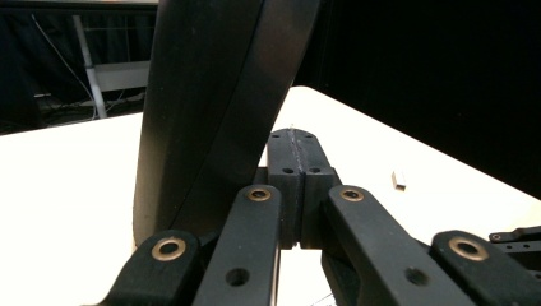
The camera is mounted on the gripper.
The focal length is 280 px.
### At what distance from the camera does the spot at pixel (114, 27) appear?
about 65.9 inches

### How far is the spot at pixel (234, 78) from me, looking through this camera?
about 2.9 inches

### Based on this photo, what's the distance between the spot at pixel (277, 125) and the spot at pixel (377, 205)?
about 17.5 inches

